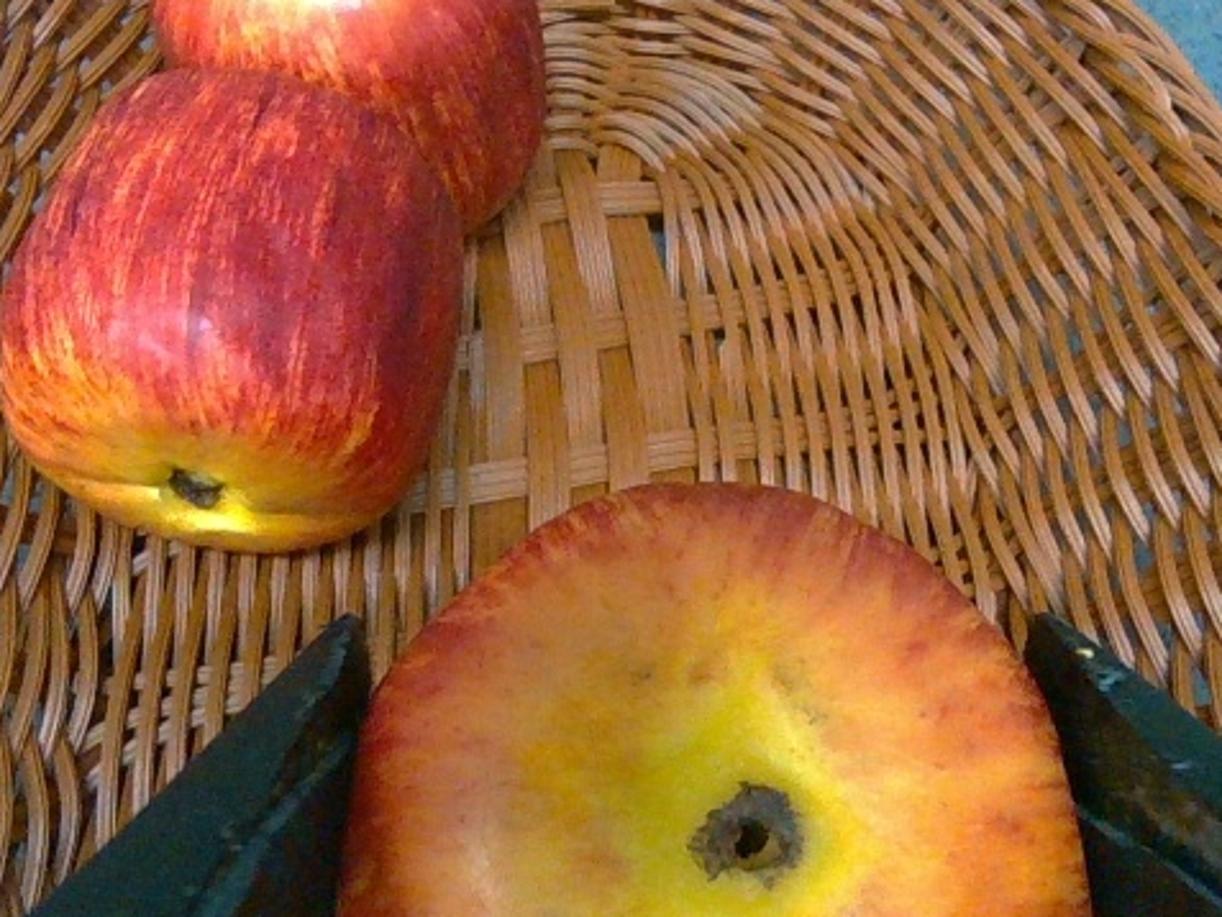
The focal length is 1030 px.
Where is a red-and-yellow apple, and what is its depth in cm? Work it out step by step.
Location: (716, 772)
Opposite edges: (362, 750), (1059, 750)
Apparent span = 1059 − 362 = 697 px
True span ≈ 5.6 cm
Depth = focal length × true span ÷ apparent span = 1030 × 5.6 ÷ 697 = 8.3 cm
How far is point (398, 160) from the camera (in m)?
0.154
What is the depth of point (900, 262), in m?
0.227
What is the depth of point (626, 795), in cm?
7.6
